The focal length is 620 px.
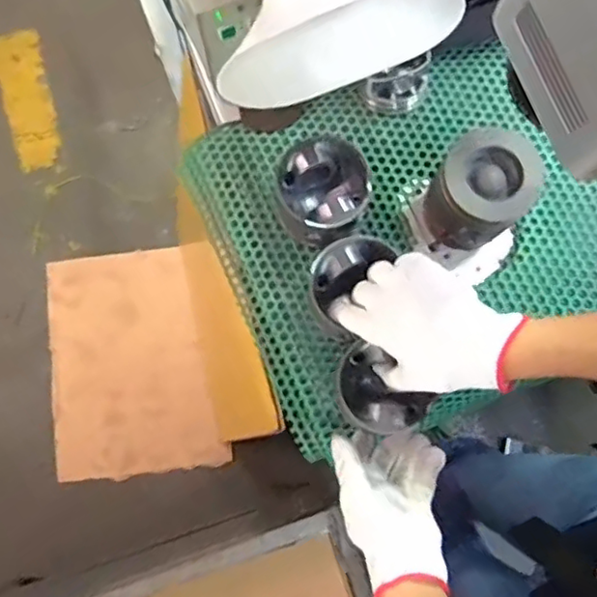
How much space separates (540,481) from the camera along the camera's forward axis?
2.461ft

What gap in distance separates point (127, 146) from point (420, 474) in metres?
1.18

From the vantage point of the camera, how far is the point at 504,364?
1.600 ft

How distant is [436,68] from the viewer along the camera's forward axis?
0.69 m

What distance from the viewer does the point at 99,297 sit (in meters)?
1.44

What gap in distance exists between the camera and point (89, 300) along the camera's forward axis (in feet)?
4.72

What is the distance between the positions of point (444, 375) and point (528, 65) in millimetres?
253

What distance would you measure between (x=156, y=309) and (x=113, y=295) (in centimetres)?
10.3

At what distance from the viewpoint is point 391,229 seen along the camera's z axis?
65.4 centimetres

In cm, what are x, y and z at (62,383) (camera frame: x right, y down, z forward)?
(-52.6, 19.0, 139.1)

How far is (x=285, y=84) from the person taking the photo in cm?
52.1

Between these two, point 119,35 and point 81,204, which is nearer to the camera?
point 81,204

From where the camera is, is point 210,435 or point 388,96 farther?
point 210,435

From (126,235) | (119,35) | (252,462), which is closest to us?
(252,462)

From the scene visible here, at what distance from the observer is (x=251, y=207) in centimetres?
66.1

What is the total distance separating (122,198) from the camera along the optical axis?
58.77 inches

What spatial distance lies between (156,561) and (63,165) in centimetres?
93.9

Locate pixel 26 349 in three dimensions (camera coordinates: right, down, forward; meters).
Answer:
(-0.715, 0.133, 1.643)

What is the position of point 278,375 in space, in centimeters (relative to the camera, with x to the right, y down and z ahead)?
(-2.0, 7.8, 63.2)

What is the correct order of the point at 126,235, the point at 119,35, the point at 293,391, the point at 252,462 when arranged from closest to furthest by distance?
the point at 293,391 → the point at 252,462 → the point at 126,235 → the point at 119,35

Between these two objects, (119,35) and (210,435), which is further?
(119,35)

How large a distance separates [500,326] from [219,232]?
31.6 cm

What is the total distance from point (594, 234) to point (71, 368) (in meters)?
1.13
